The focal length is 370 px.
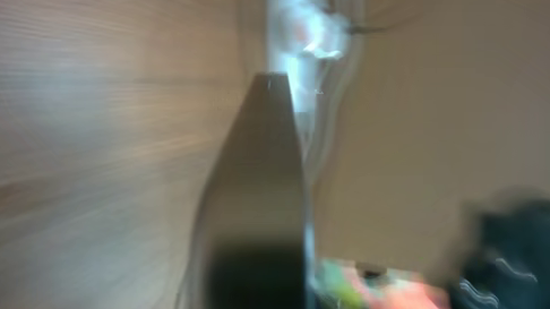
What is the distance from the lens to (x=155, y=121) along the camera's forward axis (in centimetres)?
24.5

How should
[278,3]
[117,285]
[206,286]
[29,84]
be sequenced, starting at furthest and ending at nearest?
[278,3] > [117,285] > [29,84] > [206,286]

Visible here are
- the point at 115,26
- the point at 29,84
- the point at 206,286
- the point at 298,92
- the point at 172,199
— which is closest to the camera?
the point at 206,286

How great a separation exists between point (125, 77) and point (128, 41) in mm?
21

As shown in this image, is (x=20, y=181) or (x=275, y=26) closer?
(x=20, y=181)

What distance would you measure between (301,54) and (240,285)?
1.344 feet

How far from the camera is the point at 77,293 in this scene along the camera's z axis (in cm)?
20.2

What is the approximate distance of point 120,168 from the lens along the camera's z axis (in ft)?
0.72

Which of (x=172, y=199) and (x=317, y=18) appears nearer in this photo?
(x=172, y=199)

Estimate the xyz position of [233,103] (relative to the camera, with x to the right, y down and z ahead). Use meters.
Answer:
(-0.039, -0.048, 0.350)

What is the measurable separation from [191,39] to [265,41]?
14.1 centimetres

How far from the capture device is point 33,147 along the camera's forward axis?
0.17 meters

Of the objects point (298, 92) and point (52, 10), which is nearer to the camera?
point (52, 10)

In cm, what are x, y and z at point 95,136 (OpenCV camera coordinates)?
(-9.7, -1.0, 20.0)

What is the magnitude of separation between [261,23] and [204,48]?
0.12 metres

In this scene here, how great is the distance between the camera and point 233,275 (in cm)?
5.0

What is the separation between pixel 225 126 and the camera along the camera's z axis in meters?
0.34

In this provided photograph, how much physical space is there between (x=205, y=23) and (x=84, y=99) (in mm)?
127

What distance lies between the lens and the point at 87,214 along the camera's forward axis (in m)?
0.20

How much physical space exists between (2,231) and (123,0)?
5.19 inches

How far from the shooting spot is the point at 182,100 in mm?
271

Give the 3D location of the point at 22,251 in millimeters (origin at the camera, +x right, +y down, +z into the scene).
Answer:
(-117, 45, 168)

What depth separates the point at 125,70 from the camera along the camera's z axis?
0.21m
